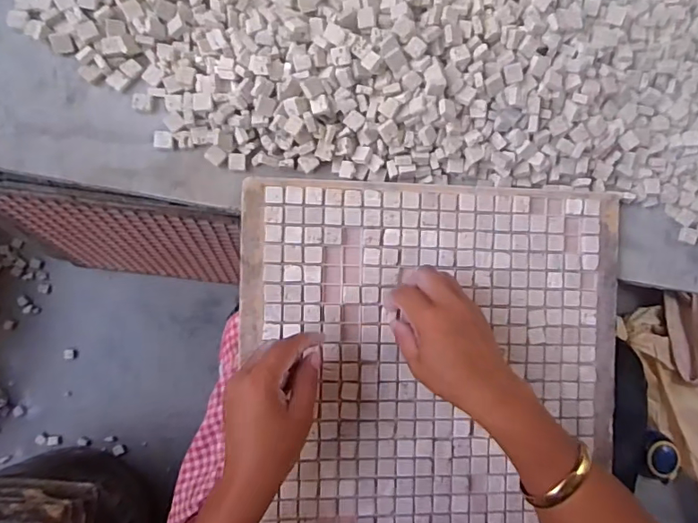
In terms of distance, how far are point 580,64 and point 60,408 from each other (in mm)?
942

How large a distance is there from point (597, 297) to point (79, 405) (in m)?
0.858

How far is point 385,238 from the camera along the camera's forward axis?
461 millimetres

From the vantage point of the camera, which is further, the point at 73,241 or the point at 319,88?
the point at 73,241

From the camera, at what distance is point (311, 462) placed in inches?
17.78

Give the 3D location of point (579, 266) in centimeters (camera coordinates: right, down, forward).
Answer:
(21.8, 0.5, 46.3)

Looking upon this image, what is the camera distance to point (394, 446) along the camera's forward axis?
17.88 inches

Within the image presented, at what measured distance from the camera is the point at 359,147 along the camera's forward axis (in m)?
0.474

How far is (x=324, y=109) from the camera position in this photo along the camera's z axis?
452mm

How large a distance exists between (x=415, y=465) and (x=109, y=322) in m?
0.689

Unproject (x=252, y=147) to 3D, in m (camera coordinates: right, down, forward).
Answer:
(-0.087, -0.104, 0.474)

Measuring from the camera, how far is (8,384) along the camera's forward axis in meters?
0.909

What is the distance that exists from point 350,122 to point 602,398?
0.349 metres

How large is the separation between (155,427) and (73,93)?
2.050 ft

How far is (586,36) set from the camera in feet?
1.527

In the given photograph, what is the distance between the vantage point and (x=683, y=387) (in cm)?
91.0

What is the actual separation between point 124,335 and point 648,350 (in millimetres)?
955

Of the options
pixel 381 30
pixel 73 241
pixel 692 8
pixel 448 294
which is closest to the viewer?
pixel 448 294

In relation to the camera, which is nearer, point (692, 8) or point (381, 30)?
point (381, 30)

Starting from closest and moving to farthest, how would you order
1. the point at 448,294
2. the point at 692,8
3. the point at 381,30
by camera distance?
the point at 448,294 < the point at 381,30 < the point at 692,8

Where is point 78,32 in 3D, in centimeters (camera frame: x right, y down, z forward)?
(-24.1, -20.5, 48.0)

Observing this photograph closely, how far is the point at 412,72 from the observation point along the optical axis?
1.478 feet

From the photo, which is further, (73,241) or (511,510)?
(73,241)
